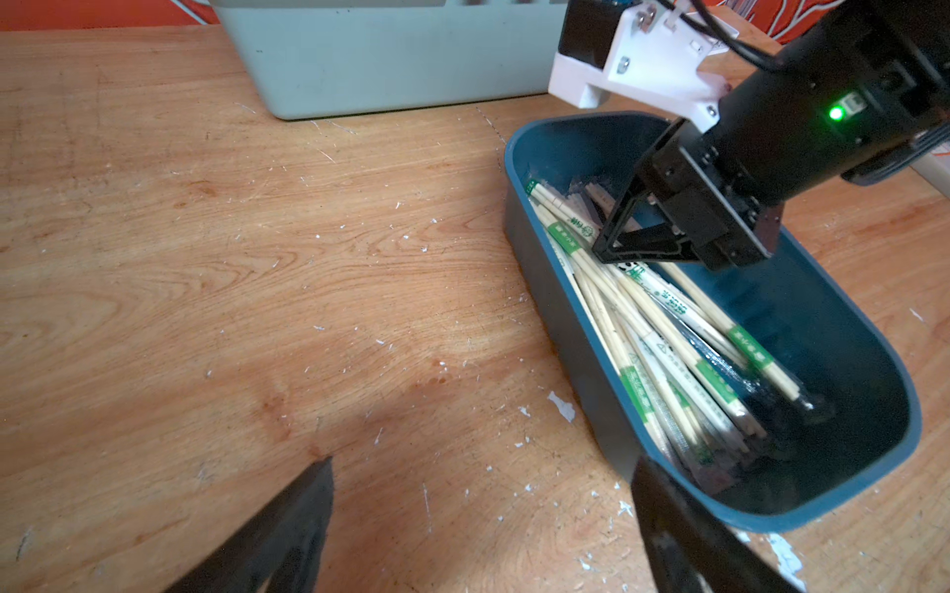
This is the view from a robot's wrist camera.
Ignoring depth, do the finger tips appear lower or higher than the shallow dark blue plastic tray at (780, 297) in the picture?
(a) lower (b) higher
a

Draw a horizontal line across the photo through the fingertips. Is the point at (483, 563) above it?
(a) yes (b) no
b

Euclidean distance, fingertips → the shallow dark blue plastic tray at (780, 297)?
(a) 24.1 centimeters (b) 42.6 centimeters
a

